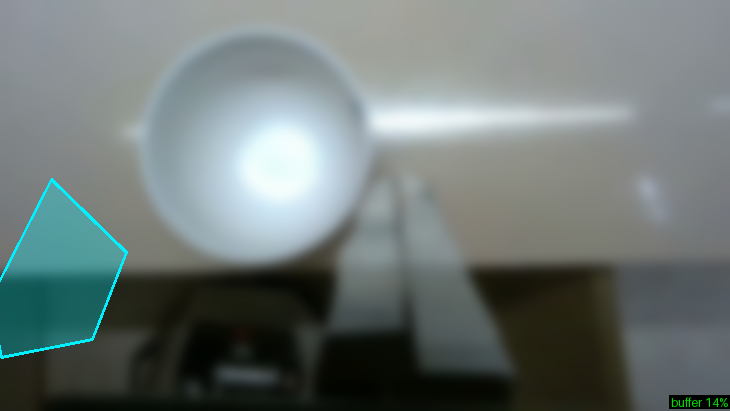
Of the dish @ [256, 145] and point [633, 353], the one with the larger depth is point [633, 353].
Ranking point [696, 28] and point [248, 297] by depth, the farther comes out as point [248, 297].
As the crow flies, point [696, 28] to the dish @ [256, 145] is 0.284 m.
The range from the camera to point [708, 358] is 1.202 m.
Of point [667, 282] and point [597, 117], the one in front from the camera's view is point [597, 117].
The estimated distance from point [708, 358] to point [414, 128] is 1.564 m.
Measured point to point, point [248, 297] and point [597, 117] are 0.926 m apart.
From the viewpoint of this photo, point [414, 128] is 0.236 m away.
